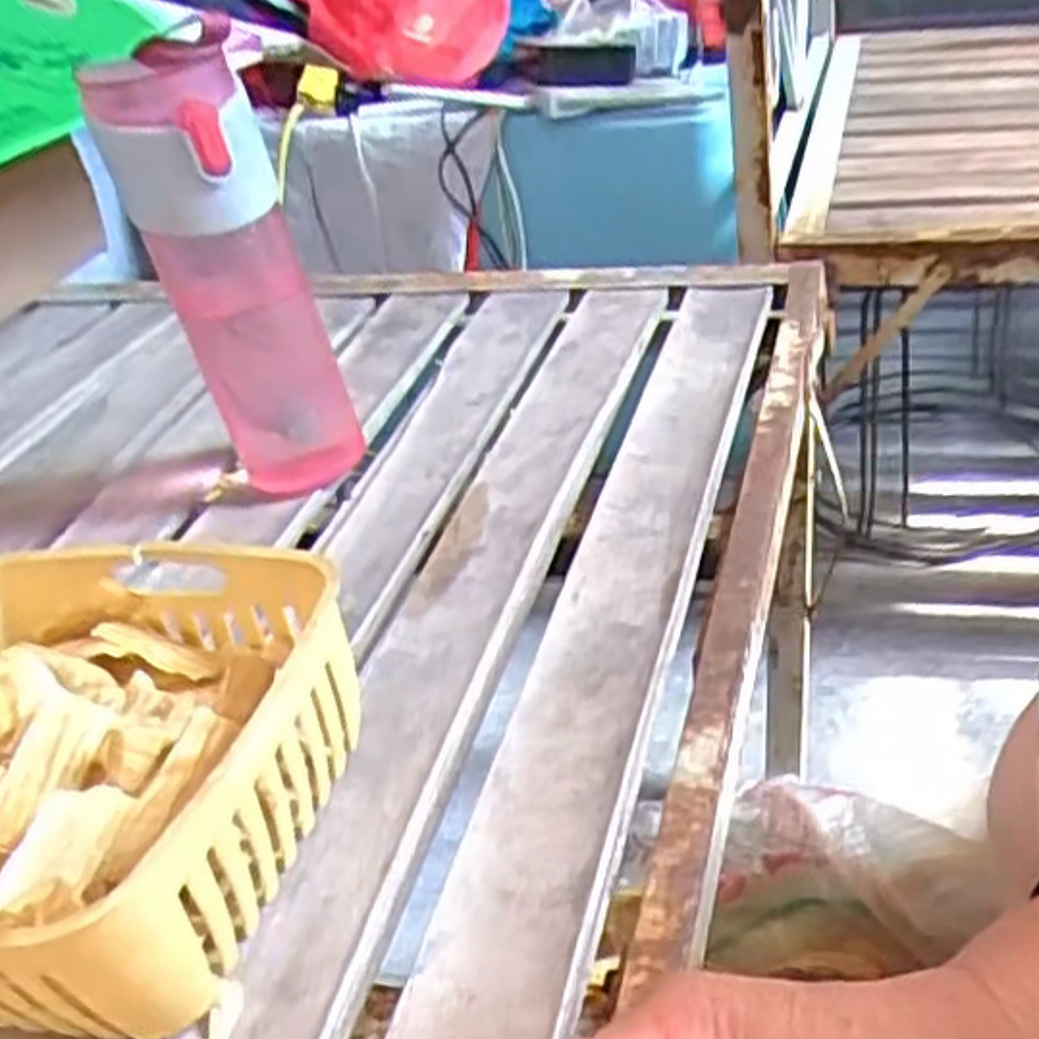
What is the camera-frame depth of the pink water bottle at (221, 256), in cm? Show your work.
Opposite edges: (145, 44), (297, 495)
Real span across the view ≈ 24.1 cm
Apparent span = √((297 - 145)² + (495 - 44)²) = 476 px
Focal length ≈ 1170 px
Depth = focal length × real span / apparent span = 1170 × 24.1 / 476 = 59.2 cm
